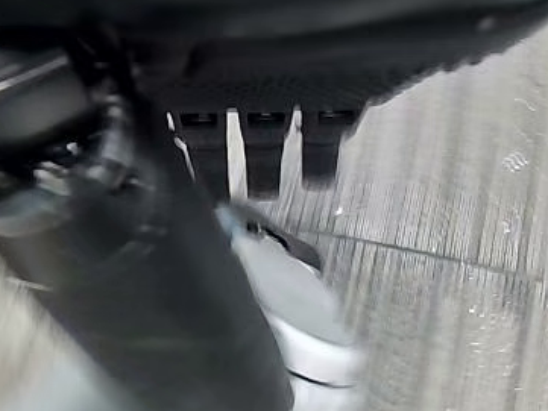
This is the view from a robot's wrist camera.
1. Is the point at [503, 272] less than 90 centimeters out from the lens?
yes
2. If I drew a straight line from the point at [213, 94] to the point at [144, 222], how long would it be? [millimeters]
around 22 millimeters
